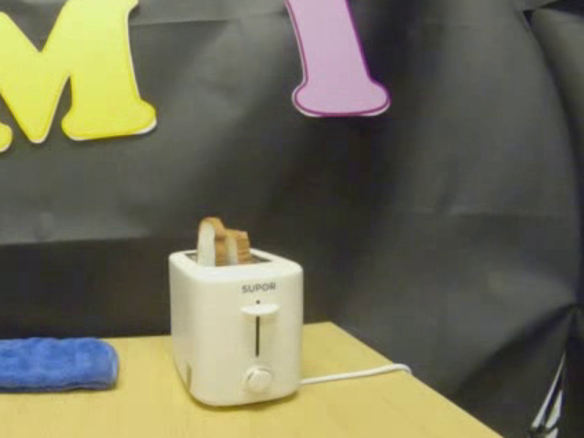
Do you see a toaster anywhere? Yes
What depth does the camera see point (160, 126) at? 64.8 cm
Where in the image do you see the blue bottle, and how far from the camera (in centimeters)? Not in frame
